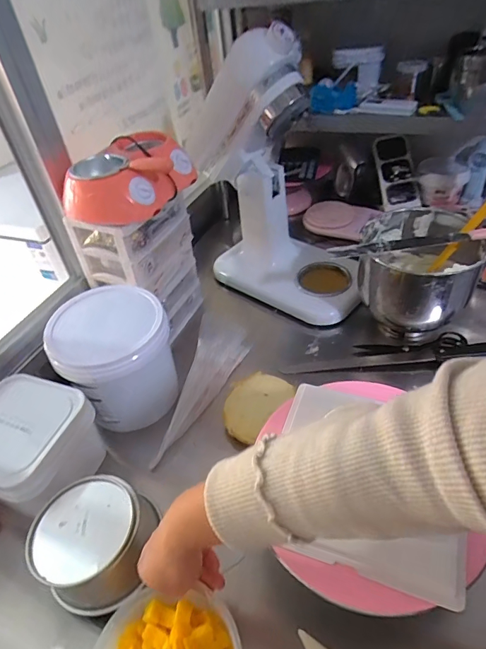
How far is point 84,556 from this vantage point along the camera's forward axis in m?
0.501

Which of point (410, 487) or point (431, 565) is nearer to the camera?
point (410, 487)

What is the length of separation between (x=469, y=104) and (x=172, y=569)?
0.969 meters

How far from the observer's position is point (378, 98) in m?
0.961

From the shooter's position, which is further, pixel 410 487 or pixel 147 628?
pixel 147 628

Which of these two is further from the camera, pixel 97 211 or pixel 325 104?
pixel 325 104

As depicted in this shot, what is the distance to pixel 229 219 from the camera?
1.277m

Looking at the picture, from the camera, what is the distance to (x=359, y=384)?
619 millimetres

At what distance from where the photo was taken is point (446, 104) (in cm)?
92.1

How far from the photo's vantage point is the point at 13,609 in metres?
0.835

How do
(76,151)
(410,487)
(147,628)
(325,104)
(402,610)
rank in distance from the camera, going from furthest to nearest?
(325,104), (76,151), (147,628), (402,610), (410,487)

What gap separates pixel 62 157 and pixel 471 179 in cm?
99.3

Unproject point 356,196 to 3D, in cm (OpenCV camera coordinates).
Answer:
(33.6, -37.8, 123.2)

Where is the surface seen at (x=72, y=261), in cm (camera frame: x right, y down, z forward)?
(-35.2, -12.9, 85.9)

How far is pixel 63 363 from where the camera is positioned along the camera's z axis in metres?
0.642

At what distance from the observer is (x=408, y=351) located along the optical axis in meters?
0.805

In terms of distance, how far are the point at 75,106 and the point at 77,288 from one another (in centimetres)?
35.3

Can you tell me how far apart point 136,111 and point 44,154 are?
0.346 m

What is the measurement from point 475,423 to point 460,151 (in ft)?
3.418

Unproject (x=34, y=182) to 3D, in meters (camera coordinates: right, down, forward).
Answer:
(-0.378, -0.257, 0.755)

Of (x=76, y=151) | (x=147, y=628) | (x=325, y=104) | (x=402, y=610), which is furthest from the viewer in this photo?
(x=325, y=104)

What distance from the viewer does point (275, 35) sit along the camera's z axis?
28.91 inches

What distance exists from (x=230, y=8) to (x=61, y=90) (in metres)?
0.695
